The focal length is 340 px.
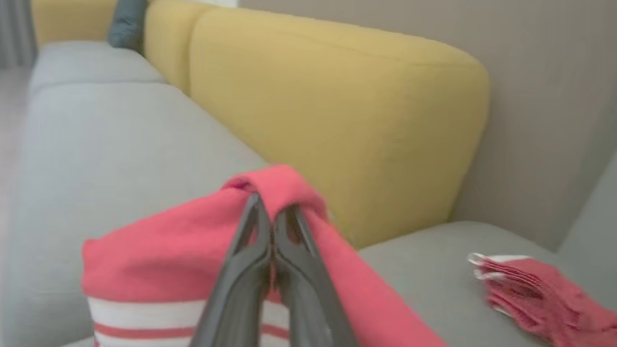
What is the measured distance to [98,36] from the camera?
7.061ft

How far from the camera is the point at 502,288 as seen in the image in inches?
18.83

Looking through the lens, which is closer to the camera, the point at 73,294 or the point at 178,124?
the point at 73,294

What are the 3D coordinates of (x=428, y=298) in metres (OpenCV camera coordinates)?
(0.163, 0.171, 0.477)

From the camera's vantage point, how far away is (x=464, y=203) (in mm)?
860

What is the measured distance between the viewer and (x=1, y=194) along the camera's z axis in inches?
43.22

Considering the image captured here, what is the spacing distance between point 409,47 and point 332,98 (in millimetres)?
172

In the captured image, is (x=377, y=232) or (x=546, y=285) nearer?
(x=546, y=285)

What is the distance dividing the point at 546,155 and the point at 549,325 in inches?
16.13

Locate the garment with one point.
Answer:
(160, 254)

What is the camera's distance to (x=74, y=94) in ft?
3.562

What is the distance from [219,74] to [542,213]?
1.001m

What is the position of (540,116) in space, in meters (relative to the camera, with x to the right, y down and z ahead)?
(0.460, -0.113, 0.710)

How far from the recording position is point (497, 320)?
1.506 ft

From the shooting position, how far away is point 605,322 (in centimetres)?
43.5

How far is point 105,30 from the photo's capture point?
7.073 ft

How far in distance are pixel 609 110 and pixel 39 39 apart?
9.457 feet
